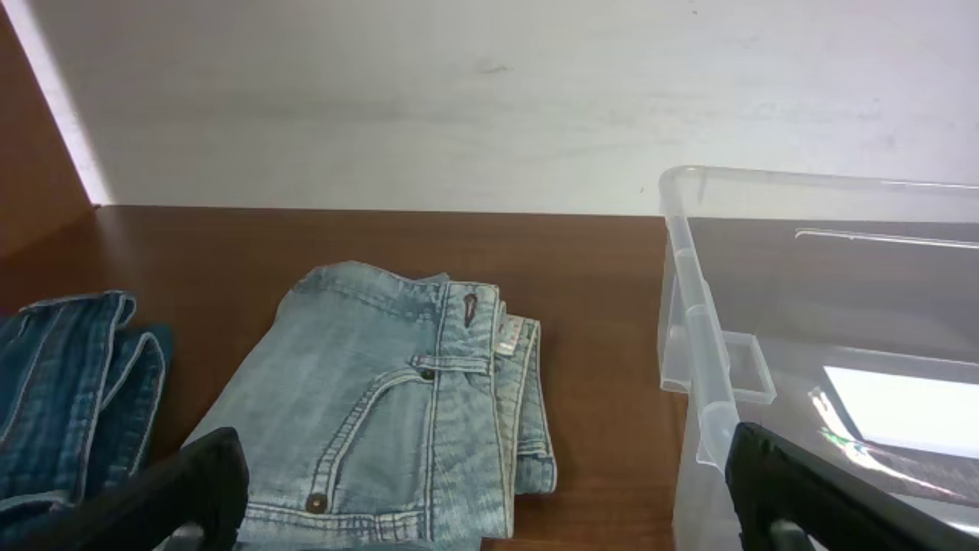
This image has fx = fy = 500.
Q: Teleop here — fingers closer to the light blue jeans at (x=378, y=403) or the container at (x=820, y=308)?
A: light blue jeans
